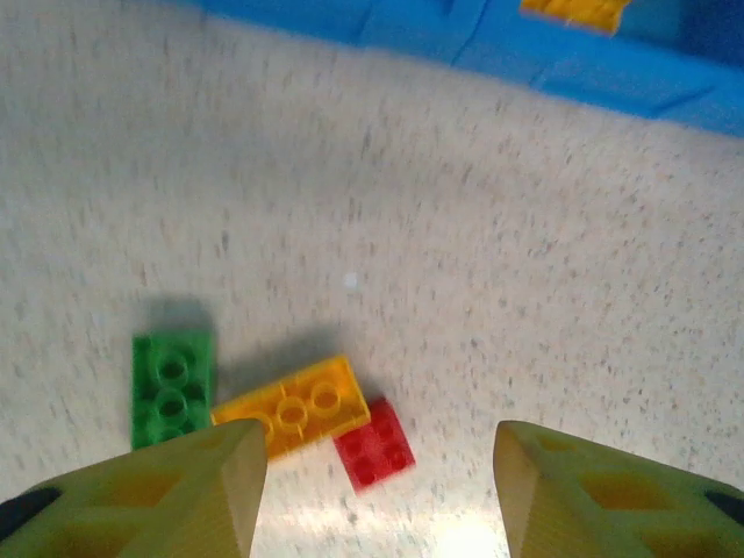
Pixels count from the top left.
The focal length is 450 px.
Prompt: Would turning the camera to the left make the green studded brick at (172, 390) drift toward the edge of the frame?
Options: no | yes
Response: no

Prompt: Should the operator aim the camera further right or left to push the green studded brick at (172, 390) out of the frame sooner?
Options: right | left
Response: right

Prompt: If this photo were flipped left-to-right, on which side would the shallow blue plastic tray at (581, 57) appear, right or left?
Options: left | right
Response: left

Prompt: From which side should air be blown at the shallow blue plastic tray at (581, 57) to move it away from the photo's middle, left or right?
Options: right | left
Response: left

